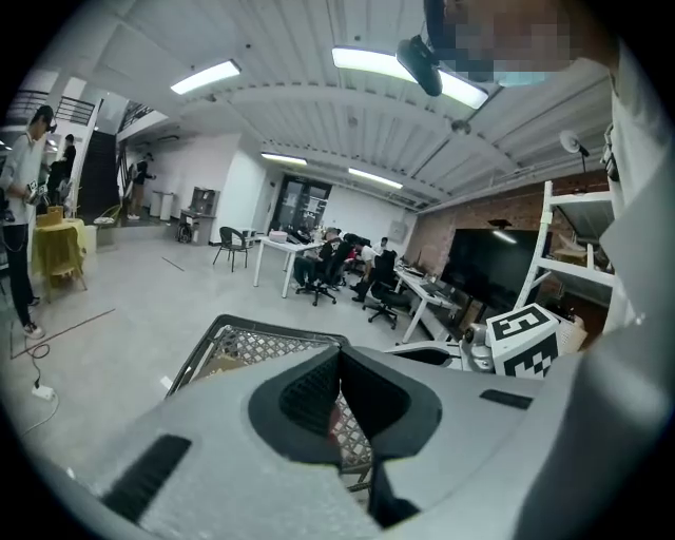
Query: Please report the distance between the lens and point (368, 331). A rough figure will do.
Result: around 2.1 meters
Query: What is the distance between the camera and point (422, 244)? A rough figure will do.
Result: around 3.8 meters
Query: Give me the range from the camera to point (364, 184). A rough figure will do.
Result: around 4.4 meters
